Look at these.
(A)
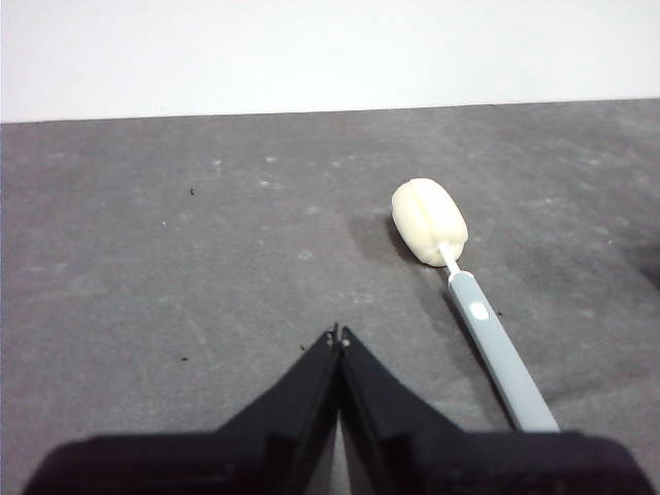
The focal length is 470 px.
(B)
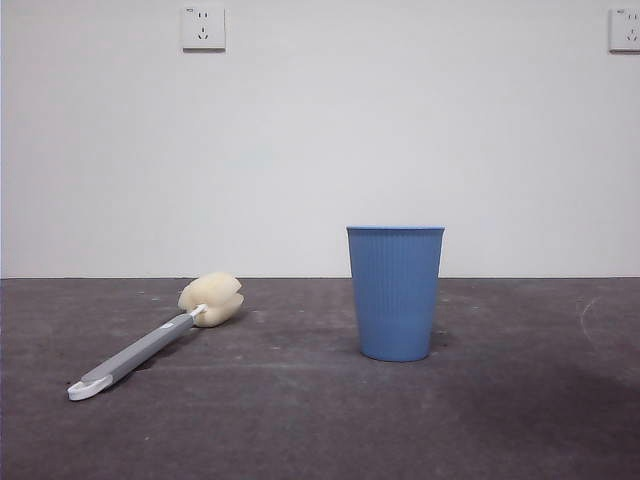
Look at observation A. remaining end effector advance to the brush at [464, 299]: 180 millimeters
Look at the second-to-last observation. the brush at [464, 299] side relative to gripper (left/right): Right
